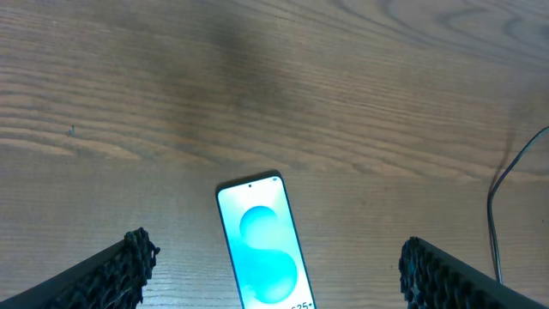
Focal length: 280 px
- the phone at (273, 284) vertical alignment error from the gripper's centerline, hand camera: 17.7 cm down
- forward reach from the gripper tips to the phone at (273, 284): 13.0 cm
